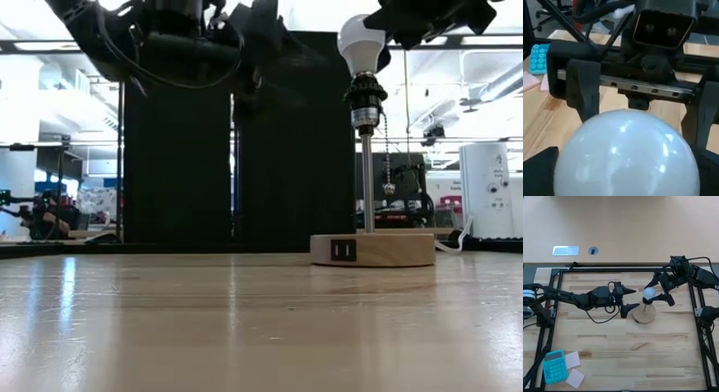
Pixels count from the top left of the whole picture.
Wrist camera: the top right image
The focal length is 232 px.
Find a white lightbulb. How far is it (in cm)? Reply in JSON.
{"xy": [626, 178], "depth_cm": 7.7}
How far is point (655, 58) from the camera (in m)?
0.208
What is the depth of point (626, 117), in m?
0.090
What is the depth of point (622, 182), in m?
0.077
